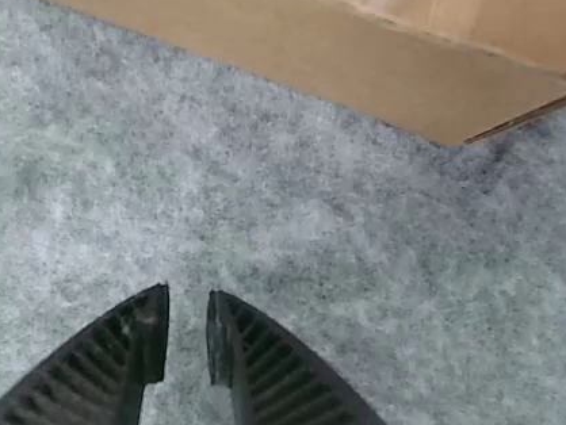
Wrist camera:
How far away from the viewer does the point at [90, 6] sit?
=> about 13.5 centimeters
what is distance of the point at [275, 33] to the camera
=> about 11.7 centimeters
Find the real distance, not the image one, between the point at [275, 33] and the point at [27, 100].
=> about 6.1 centimeters
